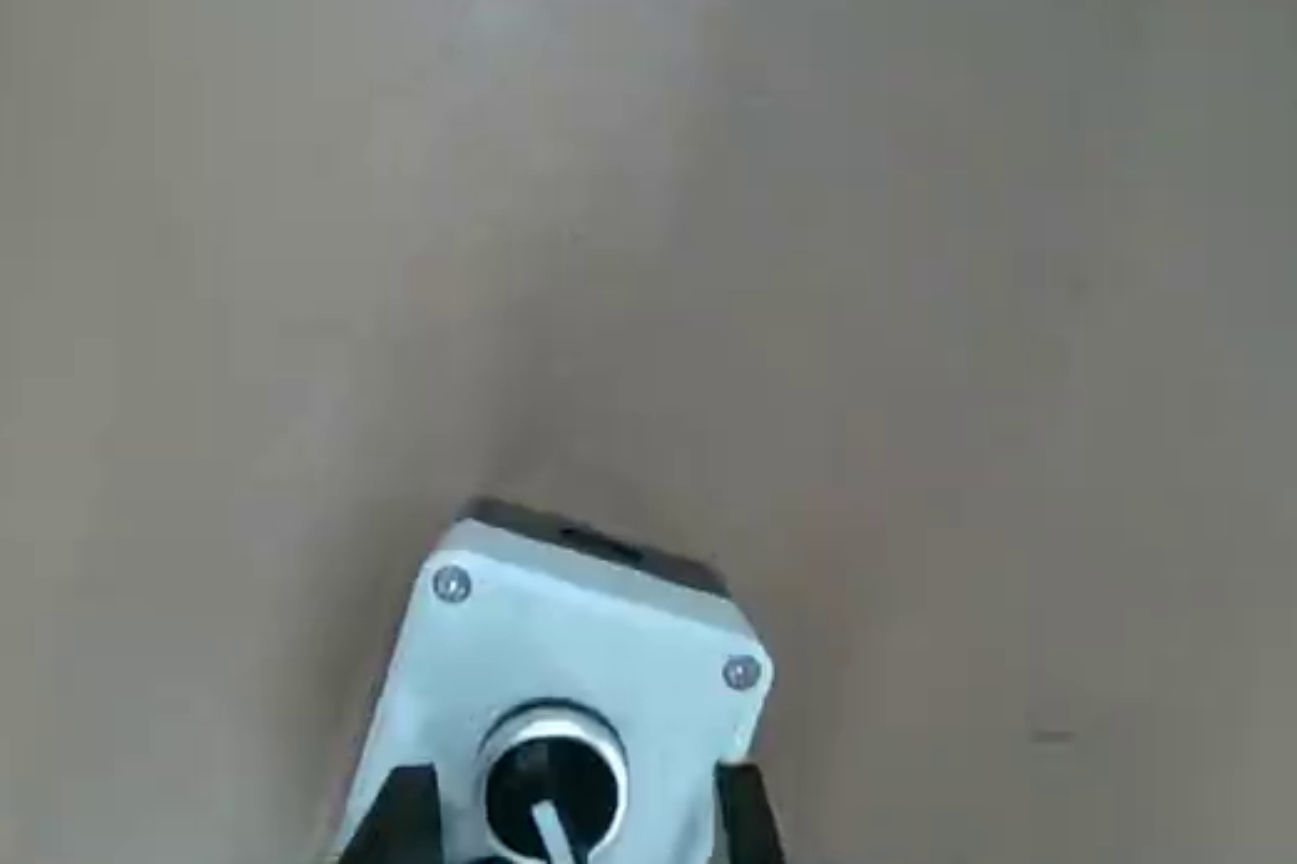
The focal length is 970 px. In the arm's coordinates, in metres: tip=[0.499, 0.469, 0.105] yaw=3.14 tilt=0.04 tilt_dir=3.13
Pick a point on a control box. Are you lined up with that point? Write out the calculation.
Control box: at (553, 780)
Where the gripper would land: (584, 754)
Offset right in the picture ~ -0.005 m
Offset up in the picture ~ -0.004 m
Picture right, in the arm's axes = (cos(yaw), sin(yaw)) = (cos(3.14), sin(3.14)) = (-1.000, 0.002)
Picture up, in the arm's axes = (-sin(yaw), cos(yaw)) = (-0.002, -1.000)
Move = offset right * picture right + offset up * picture up = -0.005 * (-1.000, 0.002) + (-0.004) * (-0.002, -1.000) = (0.005, 0.004) m
New position = tip + move = (0.499, 0.469) + (0.005, 0.004) = (0.504, 0.473) m
Length of the move = sqrt(0.005**2 + 0.004**2) = 0.006 m
Lined up (within 0.02 m)? 0.006 < 0.02, so yes
